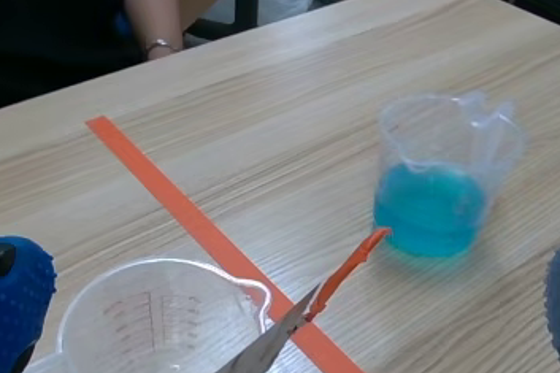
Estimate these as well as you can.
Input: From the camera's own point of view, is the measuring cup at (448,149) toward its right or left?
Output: right
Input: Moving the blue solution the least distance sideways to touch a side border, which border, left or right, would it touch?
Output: right
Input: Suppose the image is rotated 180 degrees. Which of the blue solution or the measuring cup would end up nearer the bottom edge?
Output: the measuring cup
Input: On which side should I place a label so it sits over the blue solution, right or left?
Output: right
